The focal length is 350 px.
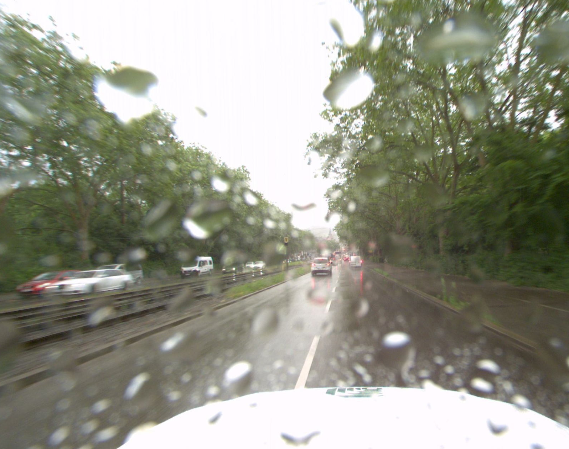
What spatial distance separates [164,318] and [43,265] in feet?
86.6

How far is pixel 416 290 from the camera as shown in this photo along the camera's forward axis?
1403cm

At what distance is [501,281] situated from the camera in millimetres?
14086

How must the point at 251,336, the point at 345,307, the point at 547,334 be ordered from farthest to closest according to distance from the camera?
the point at 345,307
the point at 251,336
the point at 547,334

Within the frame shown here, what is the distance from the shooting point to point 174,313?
10.4 m

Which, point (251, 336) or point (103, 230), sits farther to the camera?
point (103, 230)

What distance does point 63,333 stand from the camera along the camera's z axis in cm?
794

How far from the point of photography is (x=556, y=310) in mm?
6989

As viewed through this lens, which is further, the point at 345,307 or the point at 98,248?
the point at 98,248

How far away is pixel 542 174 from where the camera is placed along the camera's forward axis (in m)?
10.8

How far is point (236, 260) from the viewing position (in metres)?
82.8

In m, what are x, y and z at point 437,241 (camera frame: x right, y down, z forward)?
(13.05, 1.39, 27.45)

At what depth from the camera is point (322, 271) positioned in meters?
30.6

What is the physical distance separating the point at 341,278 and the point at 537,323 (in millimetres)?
17790

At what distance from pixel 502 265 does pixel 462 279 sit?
3.13 meters

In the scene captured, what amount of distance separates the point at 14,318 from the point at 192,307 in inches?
170

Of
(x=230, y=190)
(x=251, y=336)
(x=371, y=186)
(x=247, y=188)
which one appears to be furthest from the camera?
(x=247, y=188)

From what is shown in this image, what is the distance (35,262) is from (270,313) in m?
28.6

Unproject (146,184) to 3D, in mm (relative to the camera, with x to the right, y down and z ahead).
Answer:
(-11767, -3321, 34178)

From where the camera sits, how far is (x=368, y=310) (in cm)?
953

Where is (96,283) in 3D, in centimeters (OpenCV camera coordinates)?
(-981, 324, 2067)

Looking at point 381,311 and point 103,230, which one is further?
point 103,230

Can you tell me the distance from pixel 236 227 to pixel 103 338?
221ft
